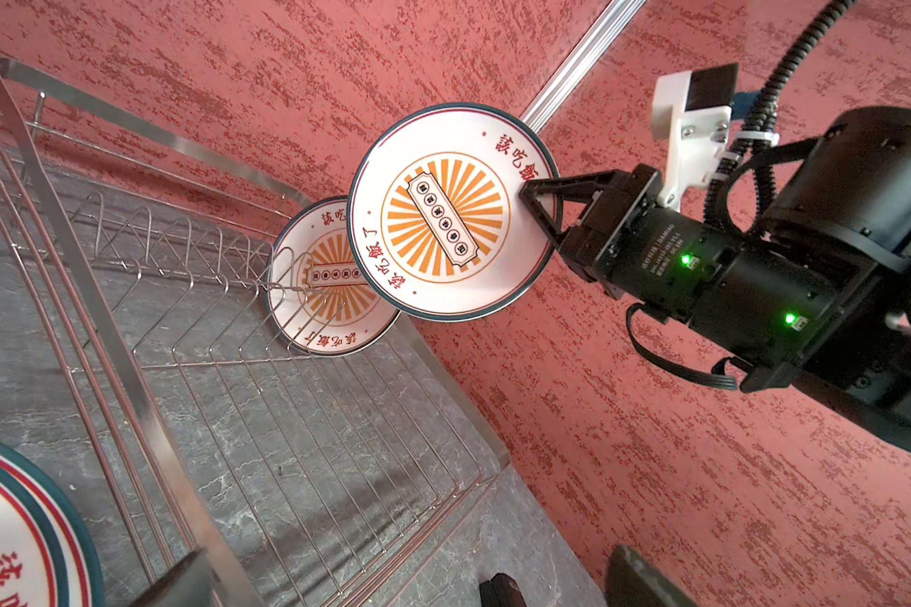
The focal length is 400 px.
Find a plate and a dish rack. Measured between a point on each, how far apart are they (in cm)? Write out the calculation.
Plate: pixel (450, 247), depth ~ 34.4 cm
Dish rack: pixel (340, 459), depth ~ 40.0 cm
Gap across the image ~ 21.3 cm
Depth gap = 40.0 - 34.4 = 5.6 cm
Straight-line distance = sqrt(gap across the image**2 + depth gap**2) = sqrt(21.3**2 + 5.6**2) = 22.0 cm
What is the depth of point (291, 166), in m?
0.588
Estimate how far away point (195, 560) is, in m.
0.090
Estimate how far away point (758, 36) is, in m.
0.624
